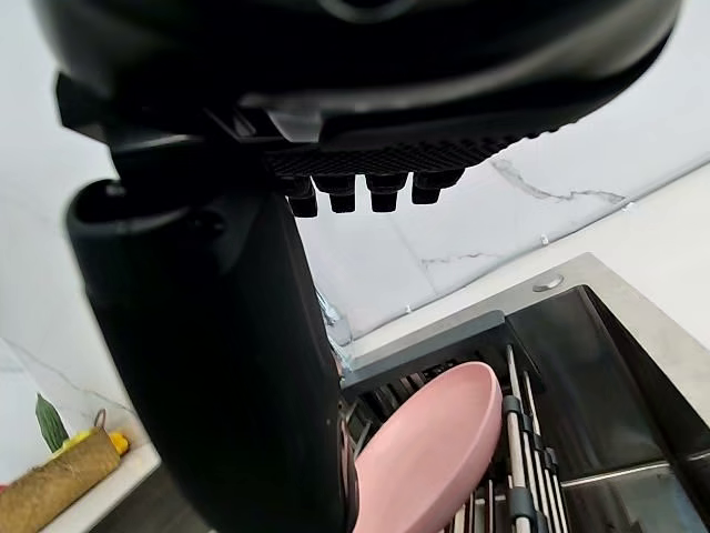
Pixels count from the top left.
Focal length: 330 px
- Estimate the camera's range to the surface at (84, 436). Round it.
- Around 82 centimetres
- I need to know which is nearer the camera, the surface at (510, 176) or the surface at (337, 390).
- The surface at (337, 390)
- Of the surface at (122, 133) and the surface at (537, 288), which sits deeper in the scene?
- The surface at (537, 288)
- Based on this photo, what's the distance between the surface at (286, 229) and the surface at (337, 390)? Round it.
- Around 4 centimetres
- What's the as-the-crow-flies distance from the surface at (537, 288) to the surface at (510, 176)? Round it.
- Around 16 centimetres
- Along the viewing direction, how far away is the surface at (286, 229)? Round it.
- Around 6 centimetres
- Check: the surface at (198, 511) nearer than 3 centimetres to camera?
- Nope
